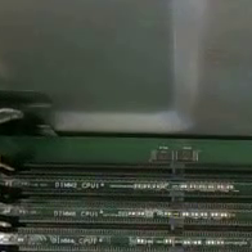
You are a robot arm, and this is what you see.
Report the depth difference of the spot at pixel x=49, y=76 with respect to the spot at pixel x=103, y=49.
2.1 cm.

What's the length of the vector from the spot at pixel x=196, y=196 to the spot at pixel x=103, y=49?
7.7 cm.

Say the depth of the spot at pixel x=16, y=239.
18.6 cm.

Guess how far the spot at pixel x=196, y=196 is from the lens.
18.4 cm.

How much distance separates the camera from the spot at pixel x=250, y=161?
18.7 cm.

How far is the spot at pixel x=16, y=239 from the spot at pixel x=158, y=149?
6.1 cm.

